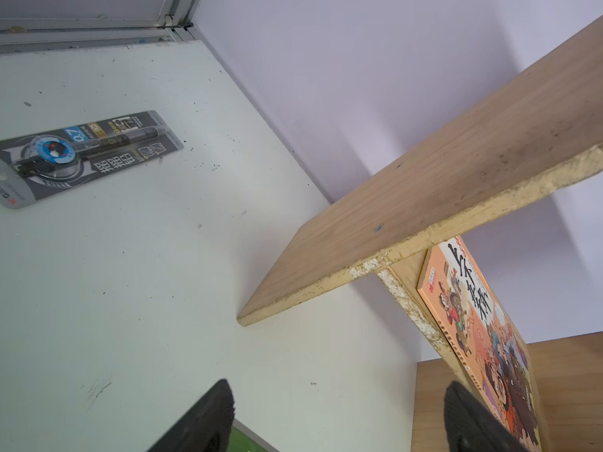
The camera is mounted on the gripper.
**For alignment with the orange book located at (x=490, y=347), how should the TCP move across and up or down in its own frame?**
17.6 centimeters right, then 15.4 centimeters down

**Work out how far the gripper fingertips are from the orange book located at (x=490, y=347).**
about 28.3 centimeters

